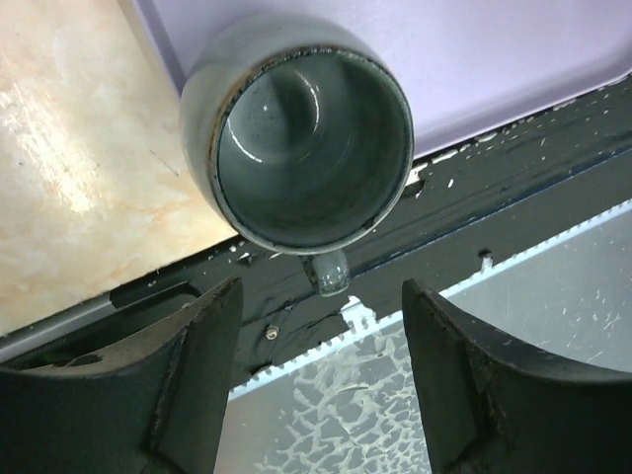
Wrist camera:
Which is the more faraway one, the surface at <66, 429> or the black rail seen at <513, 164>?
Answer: the black rail seen at <513, 164>
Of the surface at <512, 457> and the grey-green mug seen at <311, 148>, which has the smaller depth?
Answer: the surface at <512, 457>
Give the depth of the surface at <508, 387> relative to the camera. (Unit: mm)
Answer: 64mm
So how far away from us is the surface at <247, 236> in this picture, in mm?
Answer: 143mm
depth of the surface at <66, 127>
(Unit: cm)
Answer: 18.8cm
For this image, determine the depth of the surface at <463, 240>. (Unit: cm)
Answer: 29.8cm
